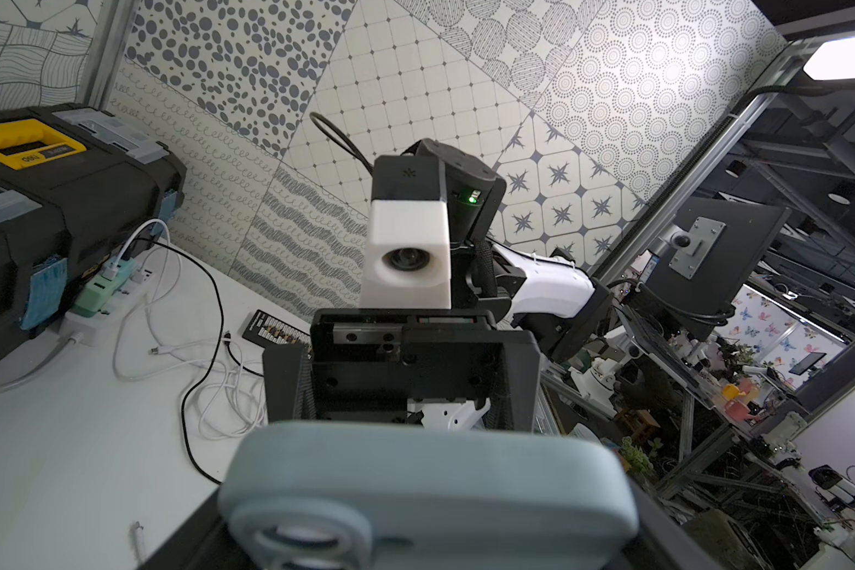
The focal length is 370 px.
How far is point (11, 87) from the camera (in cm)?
56.0
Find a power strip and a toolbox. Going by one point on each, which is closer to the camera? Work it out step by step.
Power strip: pixel (93, 328), depth ~ 50.0 cm
Toolbox: pixel (31, 186), depth ~ 41.8 cm
Depths: 41.8 < 50.0
Answer: toolbox
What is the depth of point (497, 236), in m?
0.789
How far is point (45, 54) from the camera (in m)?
0.584
